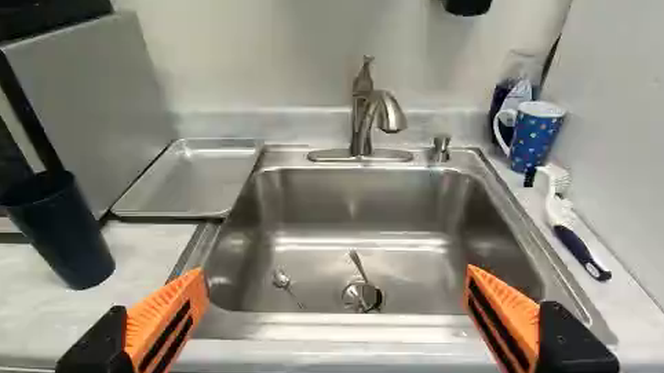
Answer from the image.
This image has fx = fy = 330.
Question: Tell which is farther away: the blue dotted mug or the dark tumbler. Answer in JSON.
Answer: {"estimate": "blue dotted mug"}

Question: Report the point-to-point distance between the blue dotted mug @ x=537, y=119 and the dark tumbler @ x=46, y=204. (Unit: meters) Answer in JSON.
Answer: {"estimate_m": 0.802}

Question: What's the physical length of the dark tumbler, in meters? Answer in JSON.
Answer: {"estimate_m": 0.169}

